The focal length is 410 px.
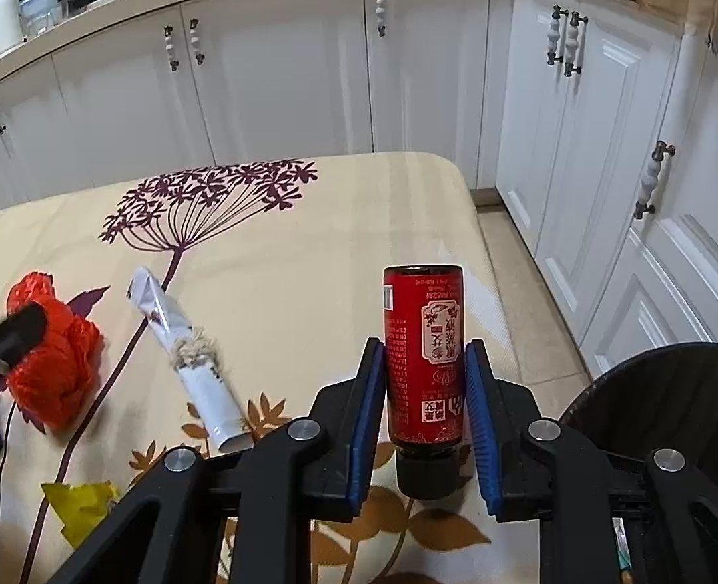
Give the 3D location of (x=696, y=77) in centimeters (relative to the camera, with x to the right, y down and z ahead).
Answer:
(37.0, -23.5, 29.4)

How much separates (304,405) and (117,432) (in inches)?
3.60

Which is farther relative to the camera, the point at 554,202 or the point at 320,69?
the point at 320,69

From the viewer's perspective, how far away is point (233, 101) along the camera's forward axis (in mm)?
920

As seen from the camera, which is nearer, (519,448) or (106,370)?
(519,448)

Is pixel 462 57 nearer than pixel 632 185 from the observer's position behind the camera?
No

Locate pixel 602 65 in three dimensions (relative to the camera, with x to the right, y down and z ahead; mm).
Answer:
(364, -344, 476)

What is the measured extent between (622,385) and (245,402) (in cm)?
23.0

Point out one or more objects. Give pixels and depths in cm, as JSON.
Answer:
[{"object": "red bottle", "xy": [424, 348], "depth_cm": 10.9}, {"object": "white cabinets", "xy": [572, 141], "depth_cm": 62.9}]

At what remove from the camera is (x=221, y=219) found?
0.25 meters

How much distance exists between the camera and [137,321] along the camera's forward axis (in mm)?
202

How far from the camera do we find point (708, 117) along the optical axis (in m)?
0.30

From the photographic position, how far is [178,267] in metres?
0.23

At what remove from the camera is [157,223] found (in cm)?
26.0

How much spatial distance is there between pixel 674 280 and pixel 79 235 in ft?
2.12

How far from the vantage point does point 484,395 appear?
0.302ft

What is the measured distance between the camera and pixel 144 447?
0.15 metres

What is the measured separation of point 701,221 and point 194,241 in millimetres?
510
